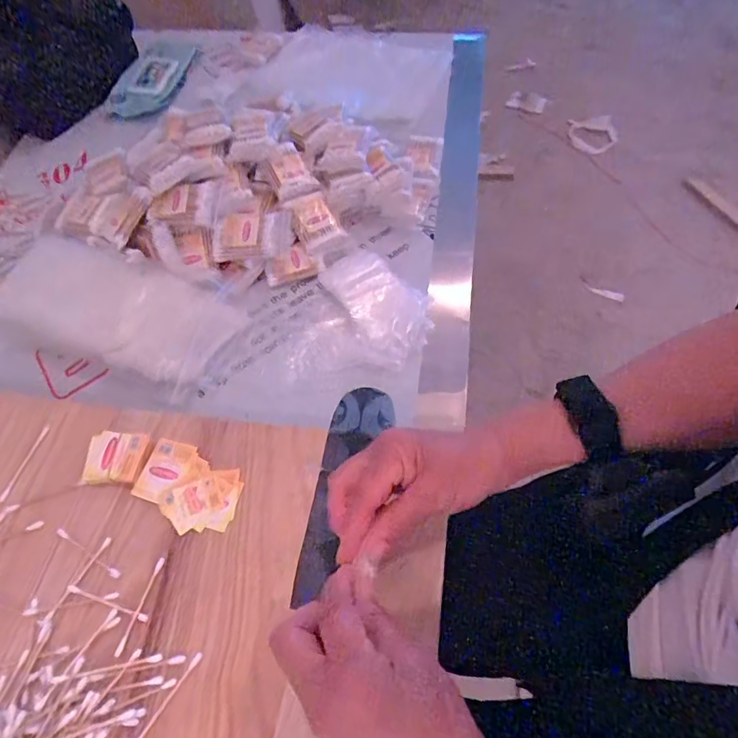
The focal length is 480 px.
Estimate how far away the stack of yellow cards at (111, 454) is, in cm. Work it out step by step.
Edges: (85, 458), (145, 458)
Actual size ~ 5.3 cm
Size in pixels = 145 - 85 = 60 px
Depth = focal length * actual size / size in pixels = 480 * 5.3 / 60 = 42.4 cm
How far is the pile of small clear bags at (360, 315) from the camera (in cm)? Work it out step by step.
Edges: (293, 345), (425, 345)
Actual size ~ 15.4 cm
Size in pixels = 425 - 293 = 132 px
Depth = focal length * actual size / size in pixels = 480 * 15.4 / 132 = 56.0 cm
